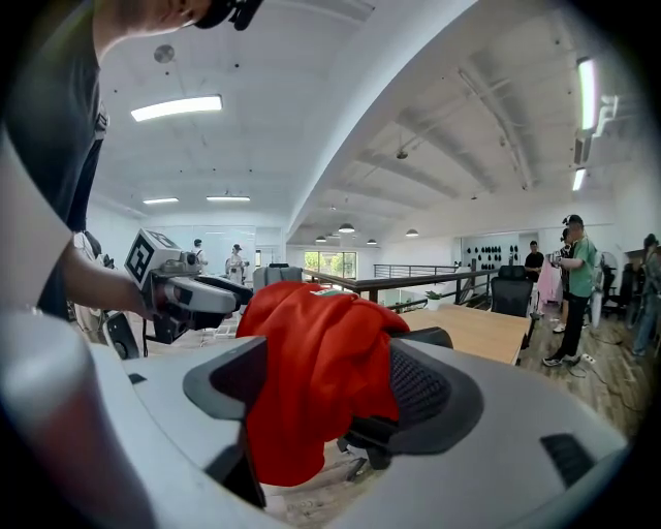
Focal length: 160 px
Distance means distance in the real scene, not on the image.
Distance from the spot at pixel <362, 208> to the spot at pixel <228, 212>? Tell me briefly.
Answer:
~5.21 metres
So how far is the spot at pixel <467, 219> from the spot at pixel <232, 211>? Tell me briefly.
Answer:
8.74 metres or so.
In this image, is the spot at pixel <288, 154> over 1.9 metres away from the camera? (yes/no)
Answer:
yes
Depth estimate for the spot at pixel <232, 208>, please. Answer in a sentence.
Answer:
It's roughly 4.97 metres from the lens.
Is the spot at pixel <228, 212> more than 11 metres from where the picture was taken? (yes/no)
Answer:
no
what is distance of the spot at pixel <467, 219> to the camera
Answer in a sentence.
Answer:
It's about 4.67 metres away.
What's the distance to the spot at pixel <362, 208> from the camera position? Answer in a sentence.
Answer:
I'd say 6.27 metres.
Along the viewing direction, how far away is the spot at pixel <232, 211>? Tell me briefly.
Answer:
Maybe 4.98 metres.
